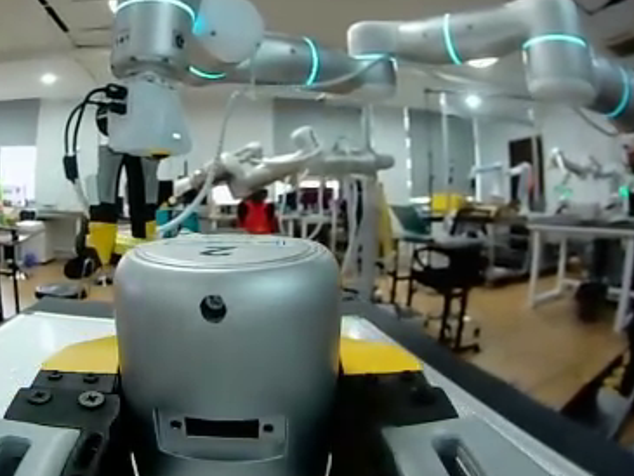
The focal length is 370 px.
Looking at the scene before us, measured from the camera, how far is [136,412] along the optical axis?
71 millimetres

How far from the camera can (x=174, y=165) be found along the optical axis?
4.336m

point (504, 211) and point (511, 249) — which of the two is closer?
point (504, 211)

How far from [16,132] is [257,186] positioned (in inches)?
167.57

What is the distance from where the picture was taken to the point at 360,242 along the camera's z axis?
235.8cm

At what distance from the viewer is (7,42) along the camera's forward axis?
2.343m

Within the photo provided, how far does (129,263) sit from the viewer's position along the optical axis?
70mm

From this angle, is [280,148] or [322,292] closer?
[322,292]

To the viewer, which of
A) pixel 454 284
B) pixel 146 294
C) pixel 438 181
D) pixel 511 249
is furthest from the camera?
pixel 438 181

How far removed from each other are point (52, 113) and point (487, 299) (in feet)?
18.254

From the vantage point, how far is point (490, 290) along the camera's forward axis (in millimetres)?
3641

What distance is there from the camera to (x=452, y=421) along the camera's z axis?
6.7 cm

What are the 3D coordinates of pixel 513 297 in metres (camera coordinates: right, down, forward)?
(1.985, 0.653, 3.292)

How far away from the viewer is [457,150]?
4762mm

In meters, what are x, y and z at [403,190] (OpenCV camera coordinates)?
(1.256, -0.645, 5.152)

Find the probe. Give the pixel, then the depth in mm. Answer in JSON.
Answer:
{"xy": [226, 332], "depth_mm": 66}

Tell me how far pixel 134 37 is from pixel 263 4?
116.63 inches

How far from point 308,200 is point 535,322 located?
3257 millimetres
